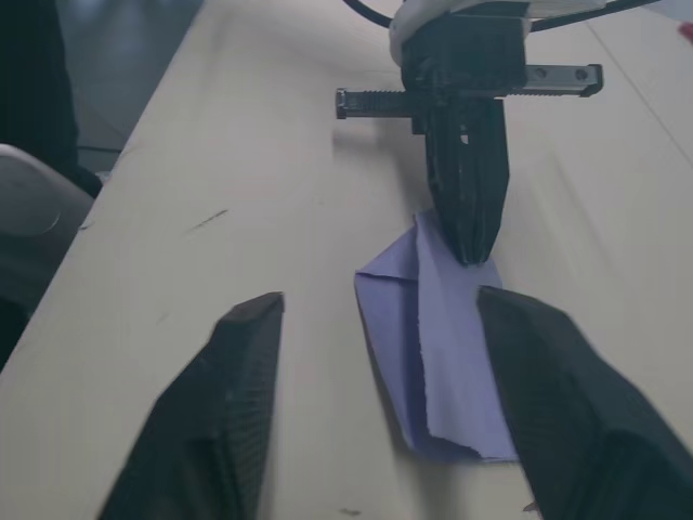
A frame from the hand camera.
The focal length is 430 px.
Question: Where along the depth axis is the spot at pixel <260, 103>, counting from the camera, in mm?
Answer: ~225 millimetres.

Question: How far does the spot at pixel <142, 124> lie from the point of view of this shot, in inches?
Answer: ~7.6 inches.

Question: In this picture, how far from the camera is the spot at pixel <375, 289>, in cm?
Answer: ~17.1 centimetres.

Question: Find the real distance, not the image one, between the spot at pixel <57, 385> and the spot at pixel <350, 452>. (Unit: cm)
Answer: ~9.1 centimetres.

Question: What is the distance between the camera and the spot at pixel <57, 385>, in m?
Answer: ~0.125 metres.

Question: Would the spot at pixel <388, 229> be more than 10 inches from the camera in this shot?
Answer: No.

